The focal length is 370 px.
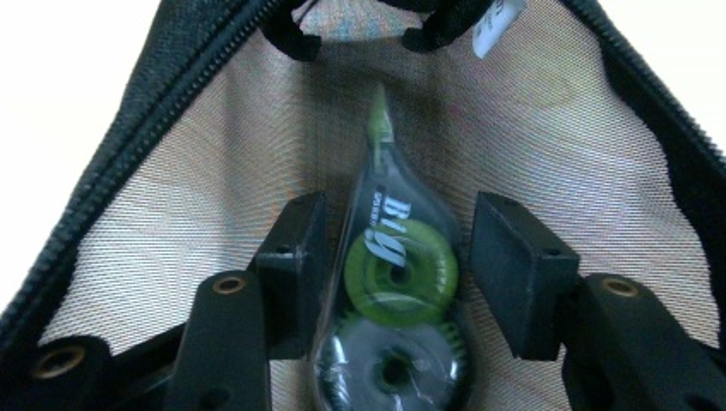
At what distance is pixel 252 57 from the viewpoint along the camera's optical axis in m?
0.135

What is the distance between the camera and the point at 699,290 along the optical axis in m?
0.120

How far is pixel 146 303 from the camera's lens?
128mm

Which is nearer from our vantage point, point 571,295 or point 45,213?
point 571,295

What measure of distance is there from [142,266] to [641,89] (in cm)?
18.3

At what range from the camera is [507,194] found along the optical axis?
12.6 centimetres

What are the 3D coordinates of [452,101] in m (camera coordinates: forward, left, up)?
(0.130, -0.032, 0.036)

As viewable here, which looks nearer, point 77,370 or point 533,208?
point 77,370

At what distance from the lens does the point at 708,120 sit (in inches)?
4.92

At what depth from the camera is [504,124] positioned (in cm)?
12.8

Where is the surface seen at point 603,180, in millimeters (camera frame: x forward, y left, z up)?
(125, -81, 8)

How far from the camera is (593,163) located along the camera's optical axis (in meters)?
0.126

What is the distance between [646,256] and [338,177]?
0.106 metres

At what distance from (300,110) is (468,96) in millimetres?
59

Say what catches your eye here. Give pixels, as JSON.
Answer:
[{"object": "correction tape dispenser", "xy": [394, 291]}]

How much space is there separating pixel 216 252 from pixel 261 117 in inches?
1.96

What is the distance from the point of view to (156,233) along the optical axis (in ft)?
0.426
